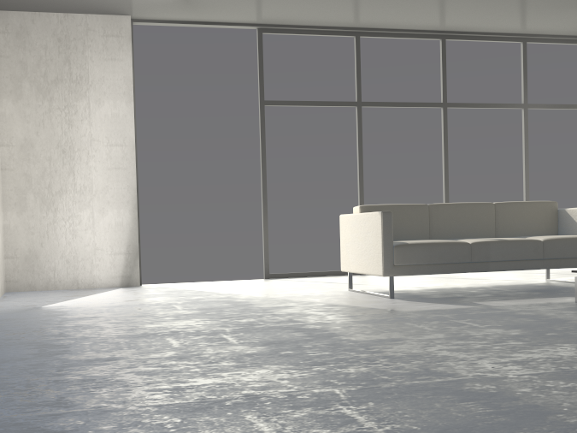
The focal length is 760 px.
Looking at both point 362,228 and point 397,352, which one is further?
point 362,228

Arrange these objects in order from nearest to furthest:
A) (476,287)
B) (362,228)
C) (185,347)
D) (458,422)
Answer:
1. (458,422)
2. (185,347)
3. (362,228)
4. (476,287)

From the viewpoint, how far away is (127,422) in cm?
192

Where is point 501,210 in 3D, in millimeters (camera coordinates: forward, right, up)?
(6067, 1670, 46)

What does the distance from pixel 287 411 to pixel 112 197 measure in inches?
206

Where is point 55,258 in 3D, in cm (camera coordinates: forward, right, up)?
(677, -211, -38)

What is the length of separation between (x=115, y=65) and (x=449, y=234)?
338cm

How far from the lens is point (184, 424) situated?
1.89m

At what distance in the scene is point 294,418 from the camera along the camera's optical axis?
1931 mm

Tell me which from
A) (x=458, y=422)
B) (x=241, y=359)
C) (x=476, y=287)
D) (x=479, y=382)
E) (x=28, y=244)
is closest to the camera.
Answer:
(x=458, y=422)

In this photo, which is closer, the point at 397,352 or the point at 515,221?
the point at 397,352

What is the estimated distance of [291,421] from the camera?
75.0 inches

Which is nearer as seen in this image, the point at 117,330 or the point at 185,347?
the point at 185,347

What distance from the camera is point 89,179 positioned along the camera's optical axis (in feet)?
22.6

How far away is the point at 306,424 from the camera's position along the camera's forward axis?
1.88 metres

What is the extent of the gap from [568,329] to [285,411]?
1.92 metres

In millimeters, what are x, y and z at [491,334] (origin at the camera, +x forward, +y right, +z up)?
(3373, 896, -520)

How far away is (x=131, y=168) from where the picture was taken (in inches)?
275

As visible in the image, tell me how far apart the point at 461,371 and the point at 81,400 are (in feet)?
4.03

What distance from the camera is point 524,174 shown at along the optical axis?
8.39 meters

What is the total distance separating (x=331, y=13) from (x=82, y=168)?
273 cm

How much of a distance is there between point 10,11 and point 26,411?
550 centimetres

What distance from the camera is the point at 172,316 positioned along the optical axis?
440cm
